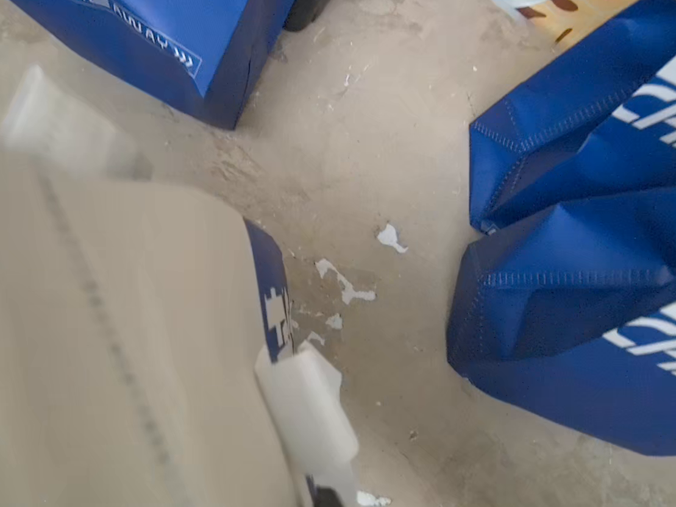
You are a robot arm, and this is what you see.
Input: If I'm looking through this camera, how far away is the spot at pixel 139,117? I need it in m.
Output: 0.376 meters
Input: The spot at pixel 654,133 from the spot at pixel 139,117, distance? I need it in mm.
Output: 402 millimeters
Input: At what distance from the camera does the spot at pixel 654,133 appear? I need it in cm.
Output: 32.1 centimeters
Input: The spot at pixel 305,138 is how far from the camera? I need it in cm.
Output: 42.2 centimeters
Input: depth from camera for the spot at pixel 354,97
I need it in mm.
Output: 456 millimeters
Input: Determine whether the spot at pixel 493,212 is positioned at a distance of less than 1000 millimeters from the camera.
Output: Yes
